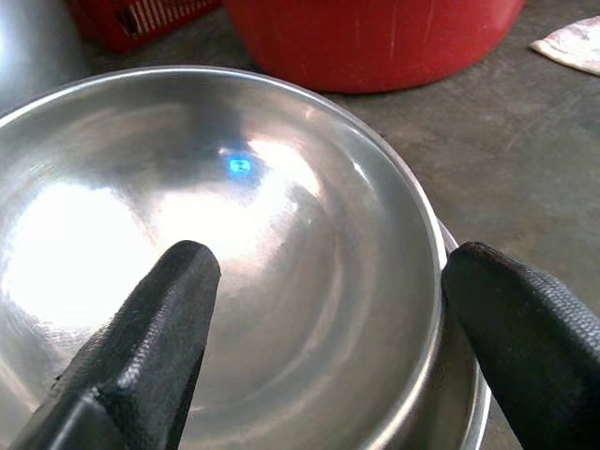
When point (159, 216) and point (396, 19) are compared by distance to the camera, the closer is point (159, 216).
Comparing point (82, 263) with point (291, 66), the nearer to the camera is point (82, 263).
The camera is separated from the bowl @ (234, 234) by 17 cm.
